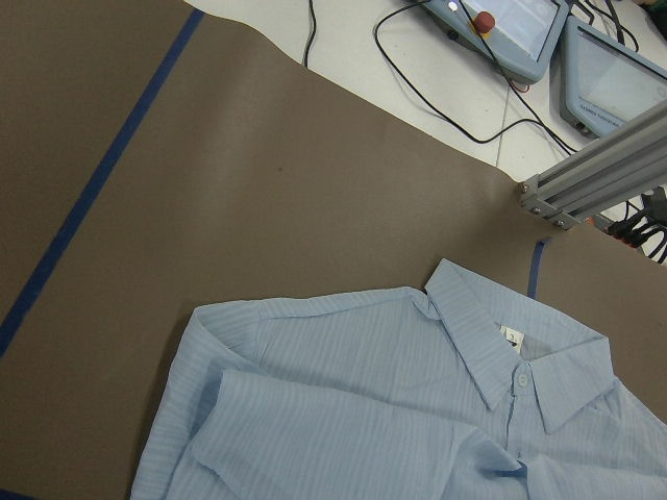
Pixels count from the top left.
**Could you estimate how far the spot at (36, 98) is from the camera? Reply in plain English.**
Roughly 35.4 cm from the viewpoint.

**Please tell me the depth of the spot at (440, 218) as seen from the camera. Reply in plain English.**
The camera is 46.9 cm from the spot at (440, 218).

**How far away from the viewer does the spot at (280, 204) sit? Reply in plain English.**
The depth is 40.6 cm.

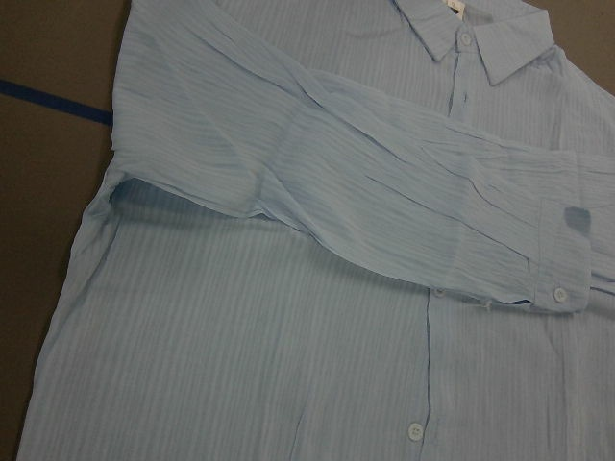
**Could you estimate how far the spot at (533, 285) is from the camera? Reply in plain English.**
Roughly 39.5 cm from the viewpoint.

**Please tell me the depth of the spot at (482, 60) as seen from the camera. Reply in plain English.**
The camera is 44.5 cm from the spot at (482, 60).

**How far away from the viewer does the spot at (159, 223) sit? Reply in plain English.**
The depth is 30.9 cm.

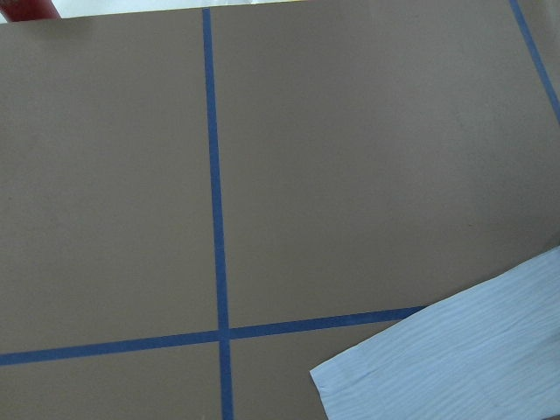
**Could you estimate how far the spot at (296, 301) is from the camera? Reply in plain English.**
Roughly 38.5 cm from the viewpoint.

**Please tell me the depth of the spot at (122, 389) as seen from the camera. Reply in plain English.**
The camera is 35.5 cm from the spot at (122, 389).

**How far away from the viewer does the spot at (493, 346) sit? Reply in plain English.**
The depth is 37.4 cm.

